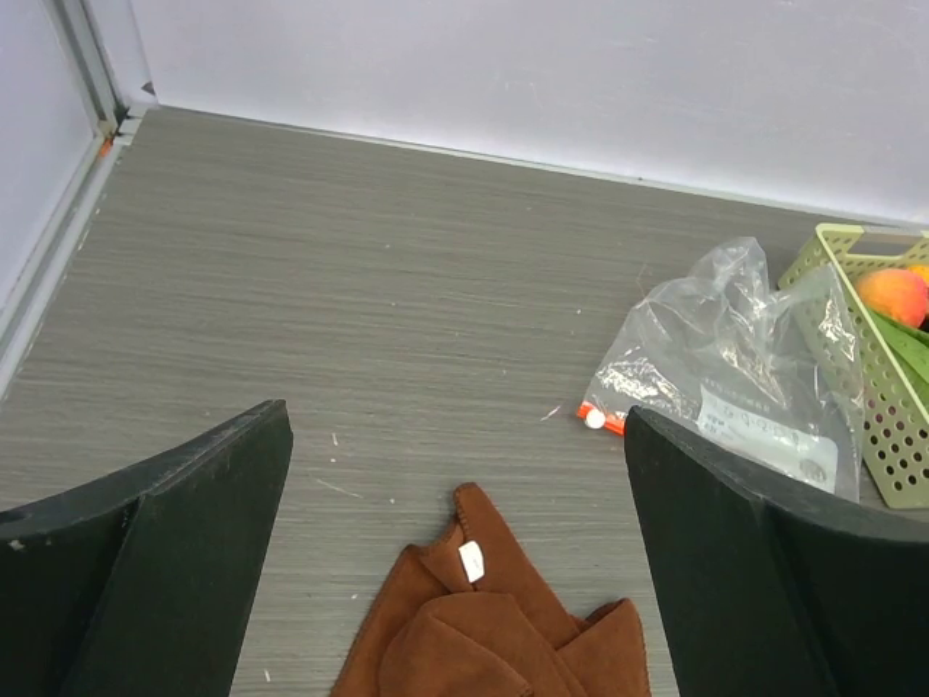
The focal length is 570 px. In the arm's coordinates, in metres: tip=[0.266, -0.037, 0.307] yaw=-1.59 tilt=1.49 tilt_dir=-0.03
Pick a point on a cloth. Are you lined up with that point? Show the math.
Cloth: at (440, 635)
Going straight down, the gripper lands at: (378, 615)
Error right in the image ≈ 0.038 m
Error up in the image ≈ -0.015 m
Image right, in the arm's axes = (cos(yaw), sin(yaw)) = (cos(-1.59), sin(-1.59)) = (-0.019, -1.000)
Image up, in the arm's axes = (-sin(yaw), cos(yaw)) = (1.000, -0.019)
Move = error right × image right + error up × image up = 0.038 × (-0.019, -1.000) + (-0.015) × (1.000, -0.019) = (-0.016, -0.038) m
Goal = tip + move = (0.266, -0.037) + (-0.016, -0.038) = (0.250, -0.075) m
Distance to move = √((-0.016)² + (-0.038)²) = 0.041 m
Lined up (within 0.02 m)? 0.041 ≥ 0.02, so no
